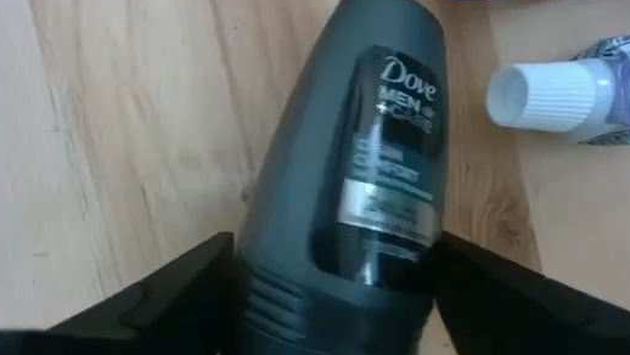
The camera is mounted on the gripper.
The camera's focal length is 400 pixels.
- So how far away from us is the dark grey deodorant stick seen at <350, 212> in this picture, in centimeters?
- 7.9 centimeters
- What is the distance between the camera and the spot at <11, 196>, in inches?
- 4.7 inches
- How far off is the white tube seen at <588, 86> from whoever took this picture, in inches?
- 3.8 inches
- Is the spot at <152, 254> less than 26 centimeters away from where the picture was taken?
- Yes
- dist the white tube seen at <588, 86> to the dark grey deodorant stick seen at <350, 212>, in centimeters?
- 6.8 centimeters
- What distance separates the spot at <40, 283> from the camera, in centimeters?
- 12.0 centimeters
